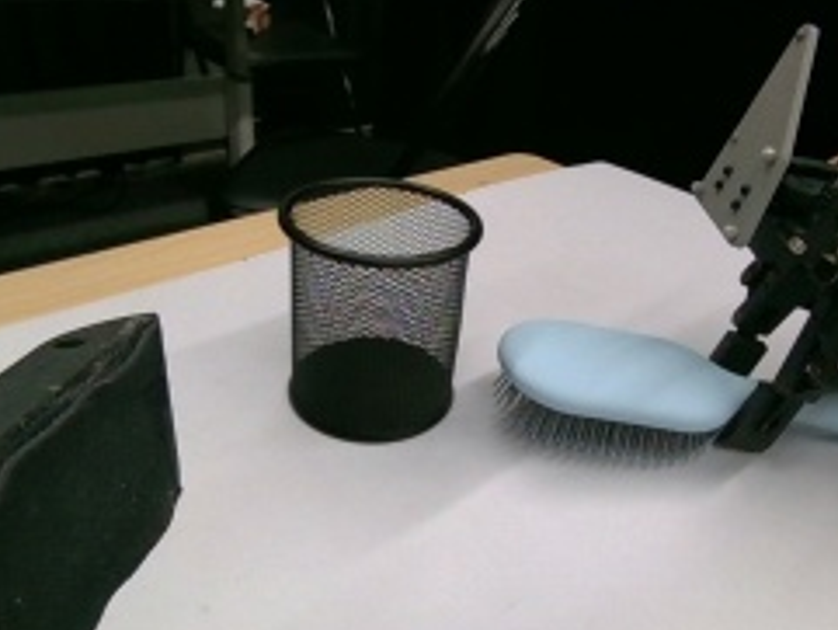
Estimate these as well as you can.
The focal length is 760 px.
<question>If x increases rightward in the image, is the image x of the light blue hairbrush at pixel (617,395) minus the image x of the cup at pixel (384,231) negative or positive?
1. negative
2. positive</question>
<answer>2</answer>
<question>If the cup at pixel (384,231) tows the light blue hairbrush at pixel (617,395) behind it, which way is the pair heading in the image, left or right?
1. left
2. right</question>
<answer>1</answer>
